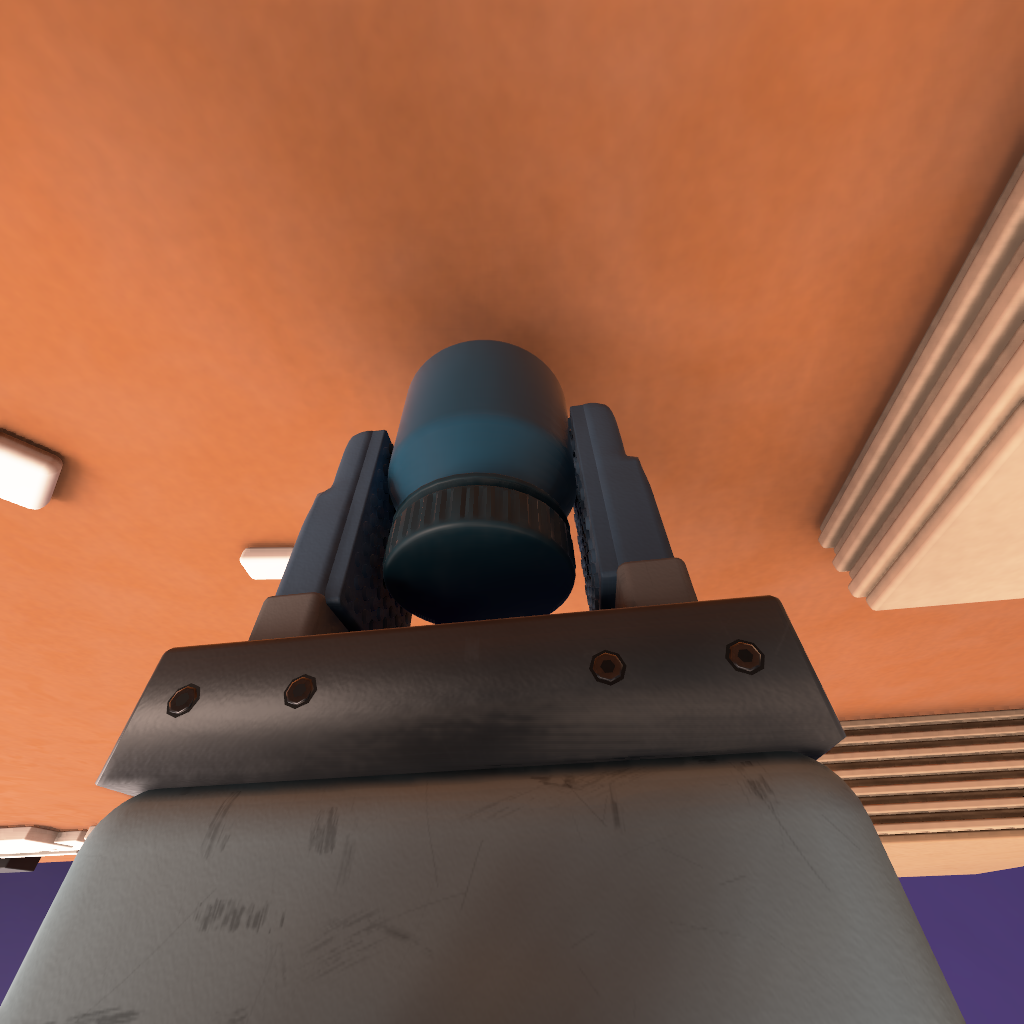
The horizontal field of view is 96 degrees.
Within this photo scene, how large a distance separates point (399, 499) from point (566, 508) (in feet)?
0.130

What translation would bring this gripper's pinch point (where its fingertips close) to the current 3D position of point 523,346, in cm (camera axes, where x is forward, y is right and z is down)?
(2.6, 1.1, -4.5)

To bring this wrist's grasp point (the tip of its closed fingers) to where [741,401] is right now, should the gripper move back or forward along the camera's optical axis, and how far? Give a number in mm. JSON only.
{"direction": "forward", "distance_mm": 45}

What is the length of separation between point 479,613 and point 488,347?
0.067 m

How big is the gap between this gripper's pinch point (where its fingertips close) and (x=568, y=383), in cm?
5.8

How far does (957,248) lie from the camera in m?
0.138

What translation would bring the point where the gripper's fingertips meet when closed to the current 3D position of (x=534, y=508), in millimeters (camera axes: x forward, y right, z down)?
(-41, 11, 11)

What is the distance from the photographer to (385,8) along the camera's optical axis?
0.100 meters

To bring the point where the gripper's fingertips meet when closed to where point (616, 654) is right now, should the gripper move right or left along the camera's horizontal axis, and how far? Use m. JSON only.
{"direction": "right", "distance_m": 0.021}

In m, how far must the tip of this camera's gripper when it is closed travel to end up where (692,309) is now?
0.087

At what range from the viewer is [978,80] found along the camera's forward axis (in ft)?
0.362

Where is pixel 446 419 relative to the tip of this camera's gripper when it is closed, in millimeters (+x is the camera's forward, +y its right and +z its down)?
(-31, -8, -8)

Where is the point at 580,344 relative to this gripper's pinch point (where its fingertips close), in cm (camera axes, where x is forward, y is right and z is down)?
(2.6, 3.0, -4.6)

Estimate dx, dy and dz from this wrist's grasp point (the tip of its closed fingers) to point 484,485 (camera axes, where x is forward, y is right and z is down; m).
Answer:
(-0.042, 0.001, 0.007)

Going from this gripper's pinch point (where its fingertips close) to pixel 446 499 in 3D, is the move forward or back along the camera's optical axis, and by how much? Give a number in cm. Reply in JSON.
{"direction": "back", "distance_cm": 4.3}

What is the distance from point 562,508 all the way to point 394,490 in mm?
40

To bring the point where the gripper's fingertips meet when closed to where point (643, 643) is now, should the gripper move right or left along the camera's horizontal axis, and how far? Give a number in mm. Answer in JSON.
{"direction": "right", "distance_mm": 25}

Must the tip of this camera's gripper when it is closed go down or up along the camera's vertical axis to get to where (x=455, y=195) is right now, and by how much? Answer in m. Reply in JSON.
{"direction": "up", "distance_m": 0.075}

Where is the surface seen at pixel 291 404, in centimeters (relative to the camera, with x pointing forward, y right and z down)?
(17.2, -8.3, -4.0)

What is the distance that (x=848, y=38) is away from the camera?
0.343 ft
